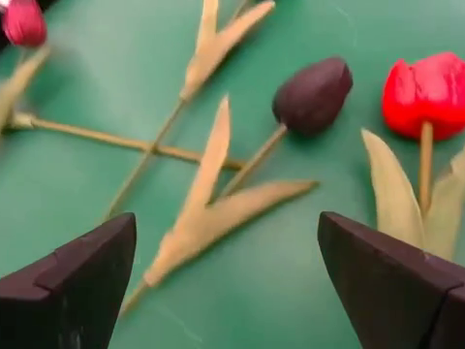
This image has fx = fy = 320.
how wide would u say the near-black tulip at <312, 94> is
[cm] 4.2 centimeters.
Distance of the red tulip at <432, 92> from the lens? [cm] 14.5 centimeters.
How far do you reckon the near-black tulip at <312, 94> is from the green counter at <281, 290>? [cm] 9.8 centimeters.
